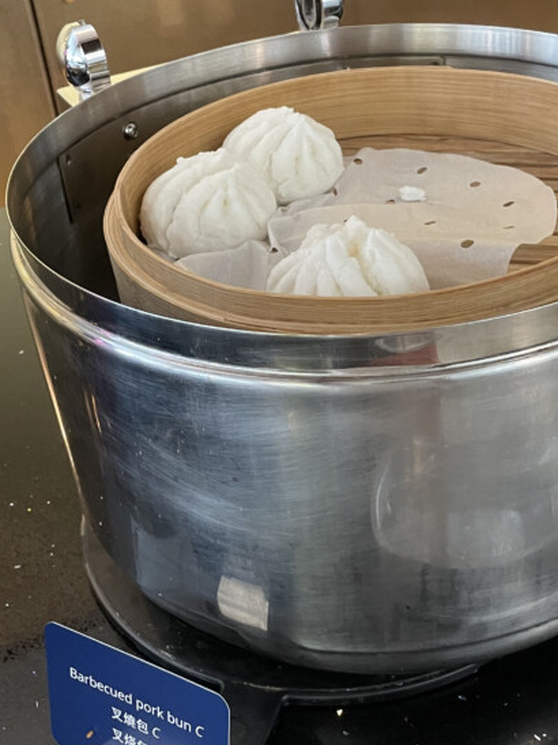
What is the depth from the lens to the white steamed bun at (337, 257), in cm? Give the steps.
Opposite edges: (266, 280), (428, 280)
Physical size across the view ≈ 8.3 cm
Size in pixels = 428 - 266 = 162 px
Focal length ≈ 1100 px
Distance from the camera = focal length · physical size / size in pixels = 1100 · 8.3 / 162 = 56.4 cm
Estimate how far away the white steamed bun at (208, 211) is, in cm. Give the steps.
Opposite edges: (140, 206), (277, 206)
Physical size across the view ≈ 7.9 cm
Size in pixels = 277 - 140 = 137 px
Distance from the camera = focal length · physical size / size in pixels = 1100 · 7.9 / 137 = 63.4 cm
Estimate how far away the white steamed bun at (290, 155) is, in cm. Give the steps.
Opposite edges: (251, 115), (329, 190)
Physical size across the view ≈ 6.7 cm
Size in pixels = √((329 - 251)² + (190 - 115)²) = 108 px
Distance from the camera = focal length · physical size / size in pixels = 1100 · 6.7 / 108 = 68.2 cm
